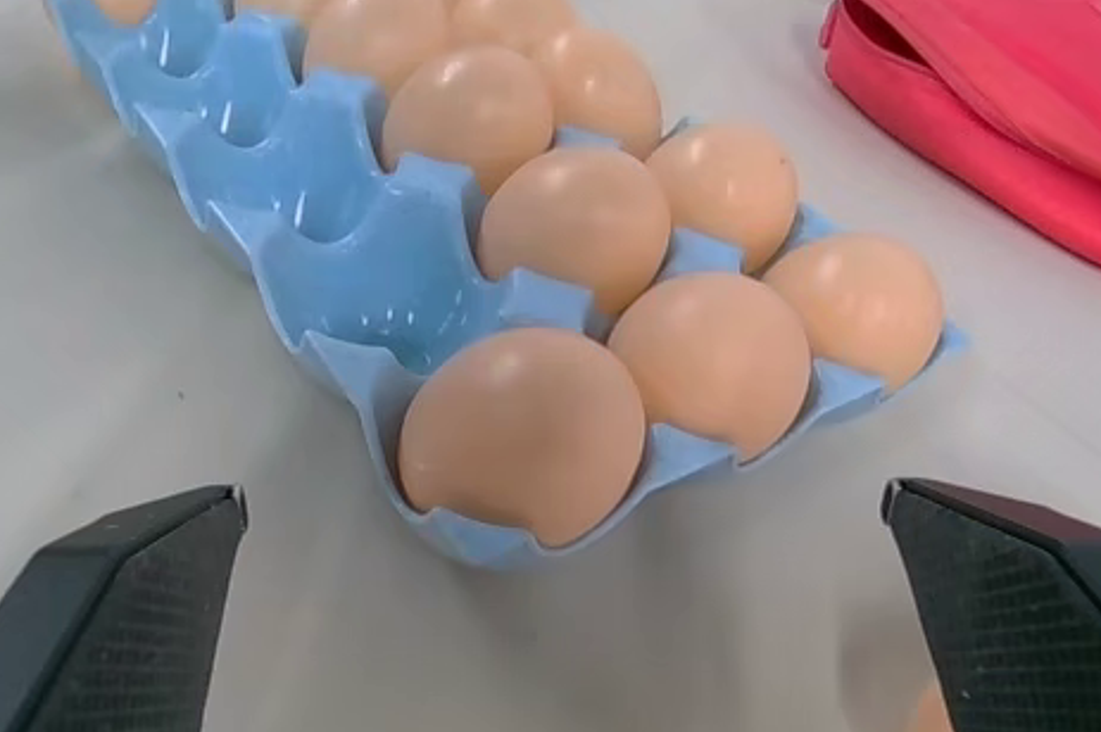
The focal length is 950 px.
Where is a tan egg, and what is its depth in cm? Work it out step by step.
Position in the image: (524, 431)
Endpoints: (413, 397), (640, 461)
Apparent span = sqrt((640 - 413)^2 + (461 - 397)^2) = 236 px
Actual span: about 4.1 cm
Distance = focal length * actual span / apparent span = 950 * 4.1 / 236 = 16.5 cm
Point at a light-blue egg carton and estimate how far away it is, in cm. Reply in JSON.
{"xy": [355, 250], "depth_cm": 21.4}
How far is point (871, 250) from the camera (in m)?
0.22
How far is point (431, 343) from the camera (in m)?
0.21
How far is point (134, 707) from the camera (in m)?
0.07
